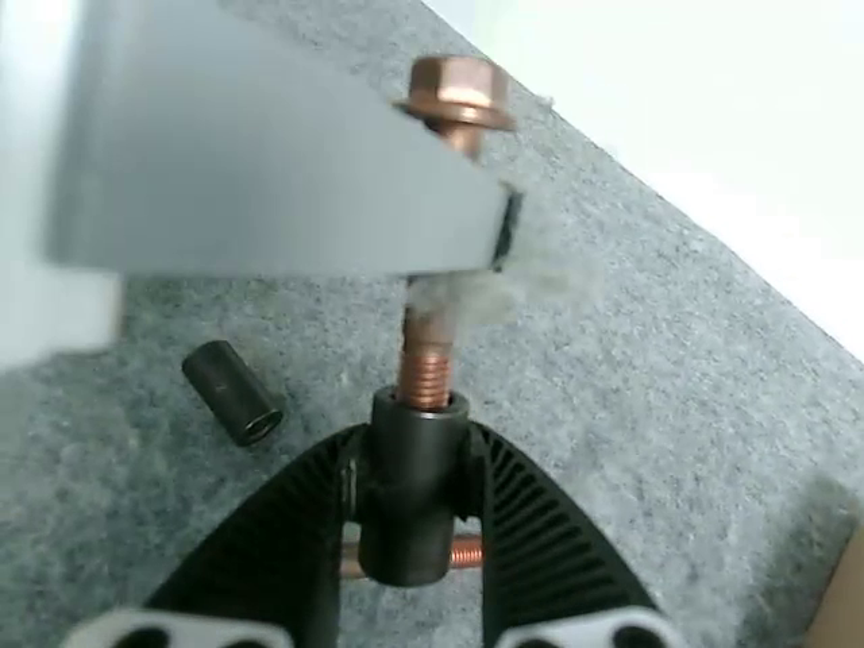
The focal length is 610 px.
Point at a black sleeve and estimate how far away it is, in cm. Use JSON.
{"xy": [409, 501], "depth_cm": 10.8}
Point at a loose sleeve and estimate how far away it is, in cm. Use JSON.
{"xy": [231, 392], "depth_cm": 19.9}
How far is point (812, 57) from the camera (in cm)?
37.5
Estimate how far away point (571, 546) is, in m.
0.091
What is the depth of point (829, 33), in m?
0.365
